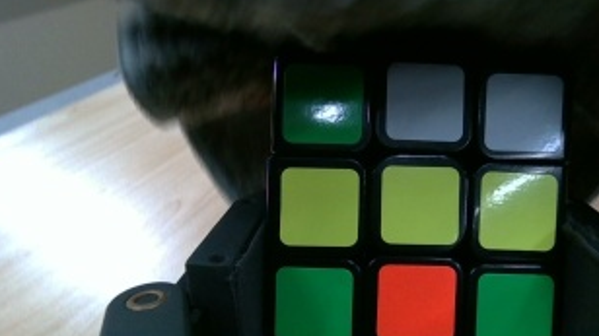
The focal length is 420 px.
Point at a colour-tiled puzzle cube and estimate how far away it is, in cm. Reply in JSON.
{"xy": [417, 168], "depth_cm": 8.4}
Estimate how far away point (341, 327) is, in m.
0.09
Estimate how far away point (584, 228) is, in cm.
8.1
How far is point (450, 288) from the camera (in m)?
0.08
